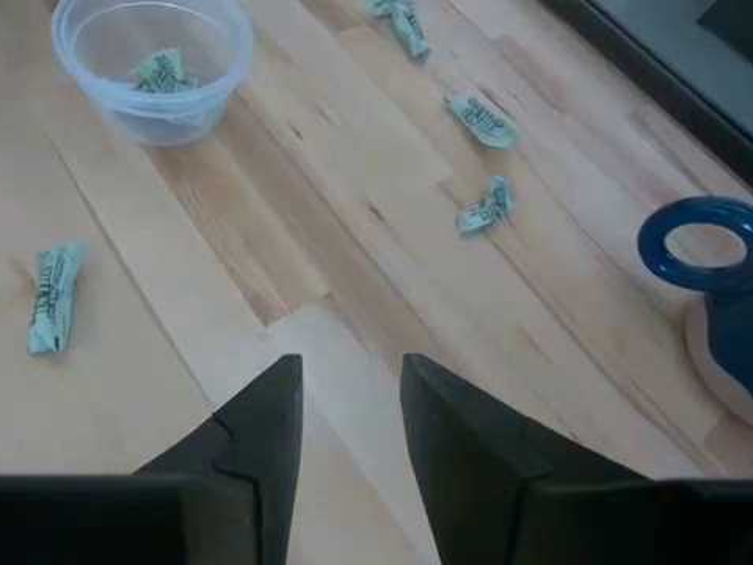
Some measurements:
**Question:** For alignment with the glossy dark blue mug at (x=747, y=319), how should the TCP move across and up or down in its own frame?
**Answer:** right: 235mm / down: 60mm

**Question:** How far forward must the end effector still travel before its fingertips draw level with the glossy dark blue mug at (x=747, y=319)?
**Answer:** around 161mm

